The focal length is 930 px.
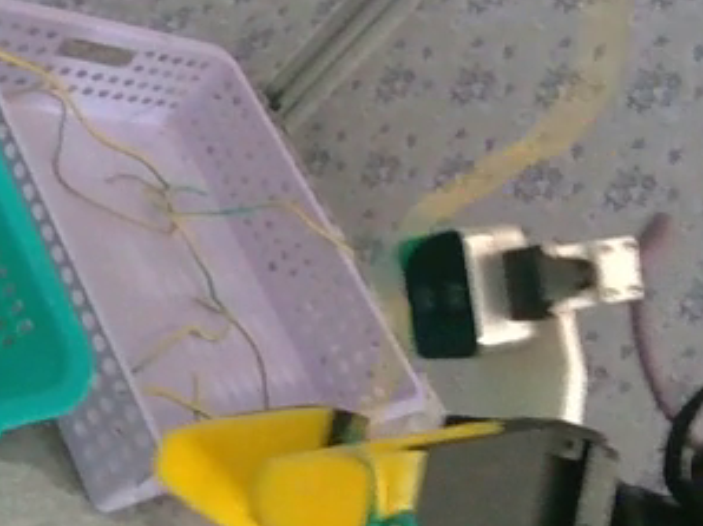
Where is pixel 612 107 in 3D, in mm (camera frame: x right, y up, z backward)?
(228, 135, -824)

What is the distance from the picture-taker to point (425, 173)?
93.2 cm

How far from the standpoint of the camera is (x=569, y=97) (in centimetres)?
84.5

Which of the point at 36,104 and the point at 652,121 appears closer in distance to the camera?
the point at 36,104

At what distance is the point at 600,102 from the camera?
2.720 feet

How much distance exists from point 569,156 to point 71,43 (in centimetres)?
44.2

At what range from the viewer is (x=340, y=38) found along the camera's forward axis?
956mm

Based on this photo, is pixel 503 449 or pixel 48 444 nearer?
pixel 503 449

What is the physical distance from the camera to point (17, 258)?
0.447 metres

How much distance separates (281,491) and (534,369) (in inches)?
4.18

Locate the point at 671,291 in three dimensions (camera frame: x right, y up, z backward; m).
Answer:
(0.272, -0.025, -0.796)

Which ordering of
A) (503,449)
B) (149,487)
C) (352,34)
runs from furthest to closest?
(352,34)
(149,487)
(503,449)

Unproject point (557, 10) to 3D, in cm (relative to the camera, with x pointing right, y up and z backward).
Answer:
(18.5, 22.6, -84.8)

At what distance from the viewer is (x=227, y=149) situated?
30.11 inches

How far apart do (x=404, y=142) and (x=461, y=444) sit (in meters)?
0.755

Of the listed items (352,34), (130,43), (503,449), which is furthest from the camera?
(352,34)

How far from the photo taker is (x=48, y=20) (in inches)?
24.55

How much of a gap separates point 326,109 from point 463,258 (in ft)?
2.415

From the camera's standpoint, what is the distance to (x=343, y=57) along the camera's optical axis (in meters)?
0.969

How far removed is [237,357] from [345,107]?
396 millimetres

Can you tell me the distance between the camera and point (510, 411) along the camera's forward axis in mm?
289

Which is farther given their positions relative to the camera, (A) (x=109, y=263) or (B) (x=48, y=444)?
(A) (x=109, y=263)
